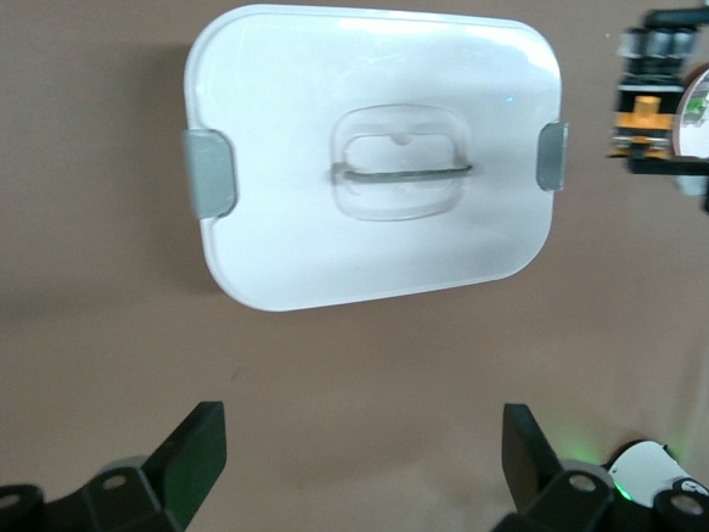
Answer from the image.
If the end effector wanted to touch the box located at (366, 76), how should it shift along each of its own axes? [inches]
Using the gripper's own axes, the move from the fingertips to the box located at (366, 76) is 0.4 inches to the left, 7.2 inches up and 8.9 inches forward.
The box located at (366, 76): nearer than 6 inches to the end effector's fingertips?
No
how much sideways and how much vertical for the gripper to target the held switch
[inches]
6.3 inches to the right and 5.3 inches up, roughly.
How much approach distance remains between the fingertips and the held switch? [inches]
About 5.1 inches.
